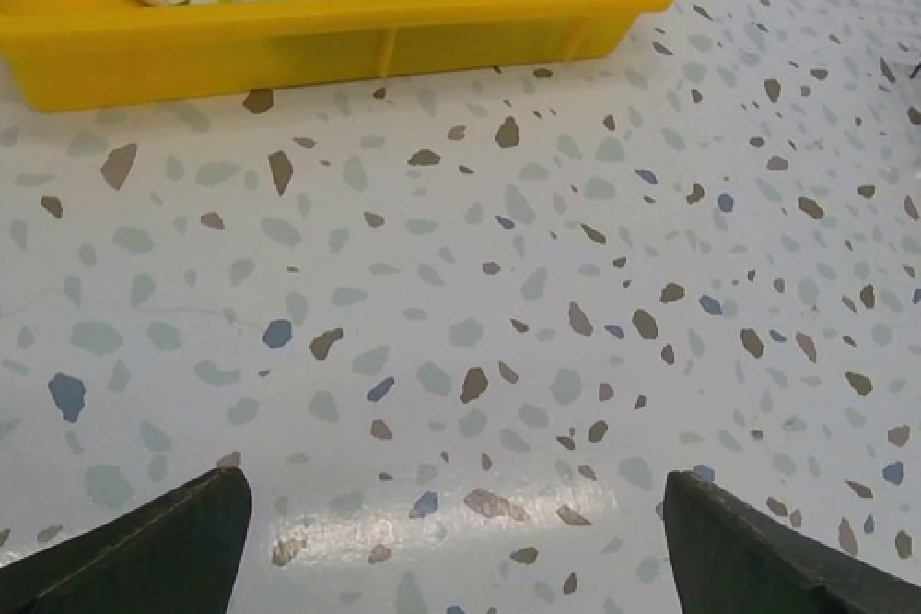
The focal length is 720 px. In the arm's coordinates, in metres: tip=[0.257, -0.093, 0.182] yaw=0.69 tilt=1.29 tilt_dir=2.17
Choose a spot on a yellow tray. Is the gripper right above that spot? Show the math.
Yellow tray: at (83, 45)
Where the gripper would land: (348, 594)
Error right in the image ≈ -0.133 m
Error up in the image ≈ 0.206 m
Image right, in the arm's axes = (cos(yaw), sin(yaw)) = (cos(0.69), sin(0.69)) = (0.771, 0.637)
Image up, in the arm's axes = (-sin(yaw), cos(yaw)) = (-0.637, 0.771)
Move = error right · image right + error up · image up = -0.133 · (0.771, 0.637) + 0.206 · (-0.637, 0.771) = (-0.234, 0.074) m
Goal = tip + move = (0.257, -0.093) + (-0.234, 0.074) = (0.023, -0.019) m
Length of the move = √((-0.234)² + 0.074²) = 0.245 m
Lined up (within 0.02 m)? 0.245 ≥ 0.02, so no
